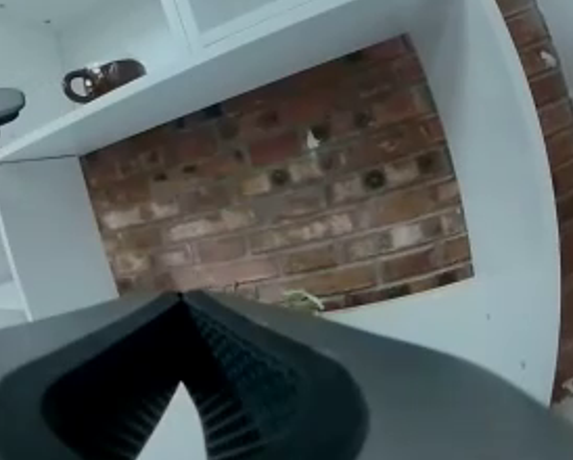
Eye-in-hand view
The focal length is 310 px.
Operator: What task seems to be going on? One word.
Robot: Unclear
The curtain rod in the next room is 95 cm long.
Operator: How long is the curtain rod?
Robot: 95 cm
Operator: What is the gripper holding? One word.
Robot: Nothing
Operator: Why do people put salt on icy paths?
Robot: Salt lowers the freezing point of water, which helps the ice melt.
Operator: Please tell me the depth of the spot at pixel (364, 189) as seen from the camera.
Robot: 0.629 meters from the camera.
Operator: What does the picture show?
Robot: A dark gripper is in front of white shelving with a brick wall behind it and a brown mug on an upper shelf.
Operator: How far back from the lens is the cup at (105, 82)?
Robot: That's 0.348 meters.
